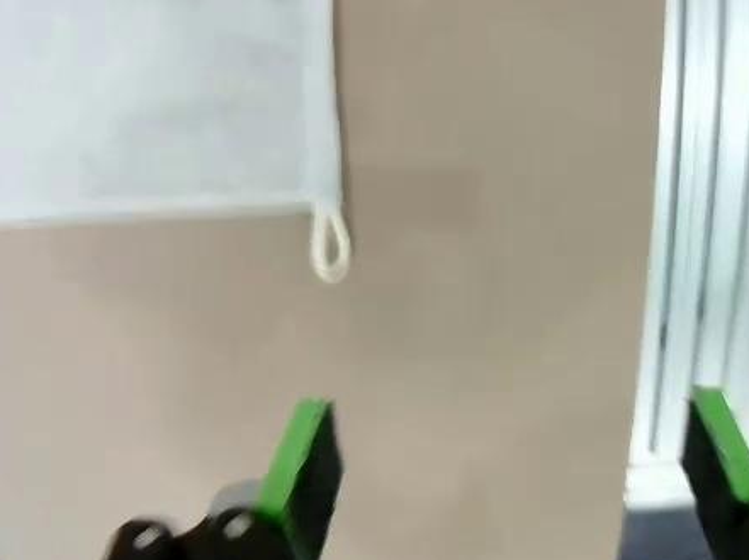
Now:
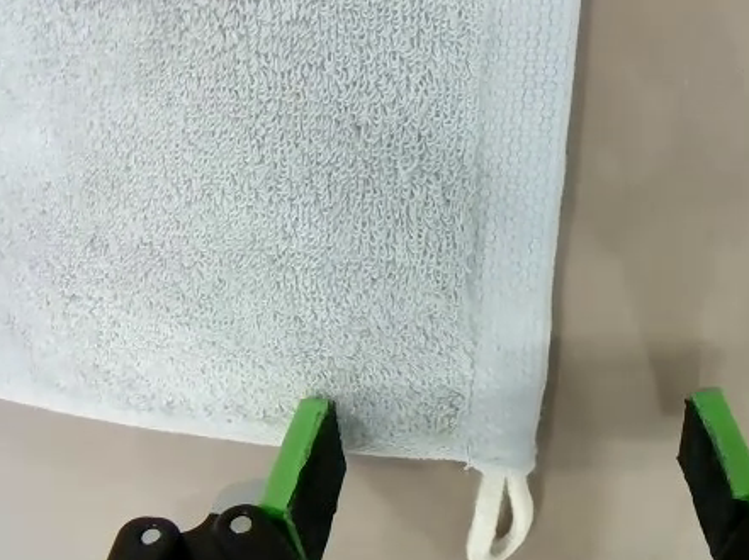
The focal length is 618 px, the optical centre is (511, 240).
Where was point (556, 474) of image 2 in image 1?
[354, 210]
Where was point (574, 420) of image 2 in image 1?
[357, 174]
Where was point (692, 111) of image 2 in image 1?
[385, 15]
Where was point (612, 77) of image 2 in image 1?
[349, 6]
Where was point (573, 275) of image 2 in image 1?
[343, 96]
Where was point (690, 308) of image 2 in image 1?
[402, 108]
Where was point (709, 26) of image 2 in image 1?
out of view
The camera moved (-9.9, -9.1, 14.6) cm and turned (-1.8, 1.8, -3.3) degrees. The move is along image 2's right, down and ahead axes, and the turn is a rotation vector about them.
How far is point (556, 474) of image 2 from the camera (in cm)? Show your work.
Match in image 1: (354, 210)
Lens distortion: too large to triangulate
Depth ≈ 15.5 cm
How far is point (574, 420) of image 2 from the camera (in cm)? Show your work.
Match in image 1: (357, 174)
Lens distortion: small
With the camera's turn undone = (357, 174) rotated by (1.8, -1.8, 3.3) degrees = (340, 144)
Disparity in y = 144 − 420 = -276 px
Pixels from centre = 144 − 240 = -96 px
Depth = (focal length × move down − pixels from centre × move ahead) / disparity = (618 × (-9.1) − (-96) × 14.6) / (-276) = (-5623.8 − (-1401.6)) / (-276) = -4222.2 / (-276) = 15.3 cm
